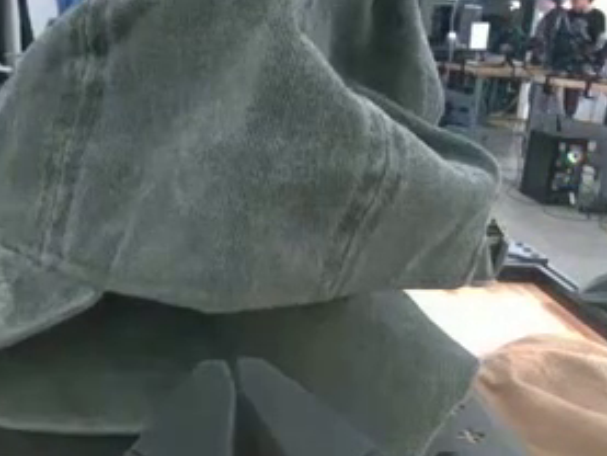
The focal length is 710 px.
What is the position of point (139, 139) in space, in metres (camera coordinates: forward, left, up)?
(0.161, 0.038, 0.021)

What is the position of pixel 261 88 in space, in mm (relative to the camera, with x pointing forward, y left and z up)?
(154, 10, 30)

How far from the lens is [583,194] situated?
504.3cm

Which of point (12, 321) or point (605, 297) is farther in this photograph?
point (605, 297)

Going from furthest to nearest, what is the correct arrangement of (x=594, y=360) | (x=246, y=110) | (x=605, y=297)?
(x=605, y=297) → (x=594, y=360) → (x=246, y=110)

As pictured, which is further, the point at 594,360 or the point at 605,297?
the point at 605,297

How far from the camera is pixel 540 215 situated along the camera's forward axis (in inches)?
187.61

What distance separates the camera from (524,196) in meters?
5.296

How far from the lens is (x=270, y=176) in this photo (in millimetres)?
154

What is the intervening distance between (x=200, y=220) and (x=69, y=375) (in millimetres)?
73

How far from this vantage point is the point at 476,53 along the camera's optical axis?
5.702 meters

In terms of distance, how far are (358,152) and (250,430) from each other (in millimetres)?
79

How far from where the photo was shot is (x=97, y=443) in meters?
0.185

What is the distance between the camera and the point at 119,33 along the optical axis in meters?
0.156

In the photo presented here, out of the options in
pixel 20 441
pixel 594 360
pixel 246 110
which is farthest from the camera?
pixel 594 360

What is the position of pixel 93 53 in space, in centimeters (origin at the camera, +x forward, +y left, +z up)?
(15.7, 4.8, 4.0)

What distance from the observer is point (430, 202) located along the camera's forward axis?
0.524 feet

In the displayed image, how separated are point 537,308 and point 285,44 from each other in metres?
0.645

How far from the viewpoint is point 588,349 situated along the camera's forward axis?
478 millimetres

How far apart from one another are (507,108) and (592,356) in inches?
231.96
